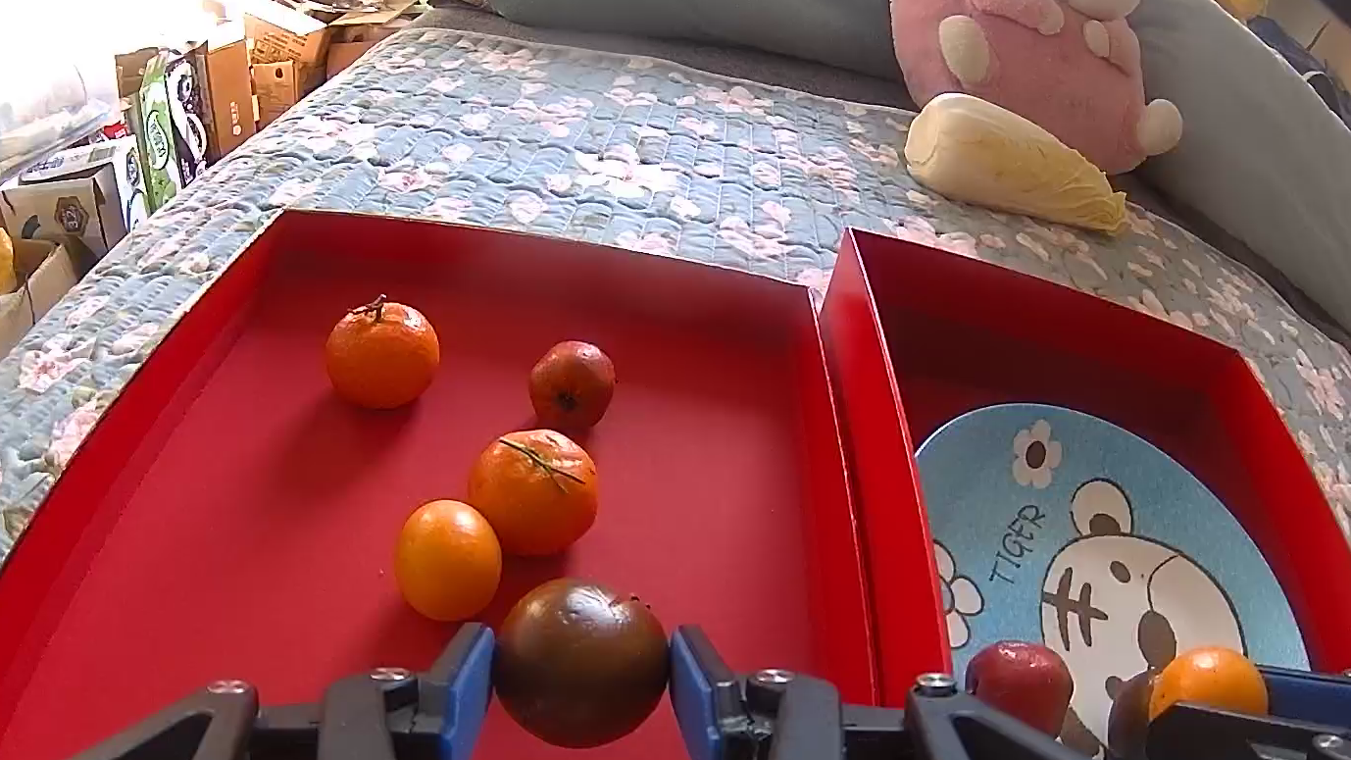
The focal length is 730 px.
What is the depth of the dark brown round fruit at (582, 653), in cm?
14.9
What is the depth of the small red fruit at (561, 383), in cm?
25.8
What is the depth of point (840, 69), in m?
0.670
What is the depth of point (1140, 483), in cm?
24.4
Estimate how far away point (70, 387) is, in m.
0.256
